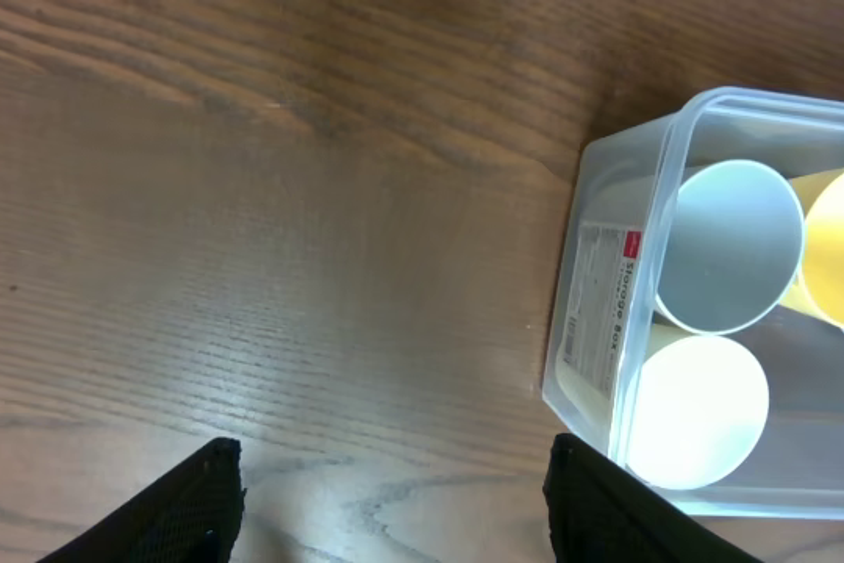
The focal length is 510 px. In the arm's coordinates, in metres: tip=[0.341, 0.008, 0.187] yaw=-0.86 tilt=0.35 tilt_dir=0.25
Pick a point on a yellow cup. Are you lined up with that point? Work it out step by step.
Yellow cup: at (833, 294)
Going straight down, the gripper lands at: (326, 292)
Offset right in the picture: about 0.234 m
Offset up in the picture: about 0.010 m
Picture right, in the arm's axes = (cos(yaw), sin(yaw)) = (cos(-0.86), sin(-0.86)) = (0.652, -0.758)
Picture up, in the arm's axes = (-sin(yaw), cos(yaw)) = (0.758, 0.652)
Move = offset right * picture right + offset up * picture up = 0.234 * (0.652, -0.758) + 0.010 * (0.758, 0.652) = (0.160, -0.171) m
Target = tip + move = (0.341, 0.008) + (0.160, -0.171) = (0.501, -0.163) m
Distance to move = sqrt(0.160^2 + (-0.171)^2) = 0.234 m
Lined up (within 0.02 m)? 0.234 >= 0.02, so no
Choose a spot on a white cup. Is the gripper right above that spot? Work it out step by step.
White cup: at (740, 232)
Going straight down, the gripper lands at: (326, 292)
Offset right in the picture: about 0.194 m
Offset up in the picture: about 0.039 m
Picture right, in the arm's axes = (cos(yaw), sin(yaw)) = (cos(-0.86), sin(-0.86)) = (0.652, -0.758)
Picture up, in the arm's axes = (-sin(yaw), cos(yaw)) = (0.758, 0.652)
Move = offset right * picture right + offset up * picture up = 0.194 * (0.652, -0.758) + 0.039 * (0.758, 0.652) = (0.156, -0.122) m
Target = tip + move = (0.341, 0.008) + (0.156, -0.122) = (0.497, -0.114) m
Distance to move = sqrt(0.156^2 + (-0.122)^2) = 0.198 m
Lined up (within 0.02 m)? 0.198 >= 0.02, so no
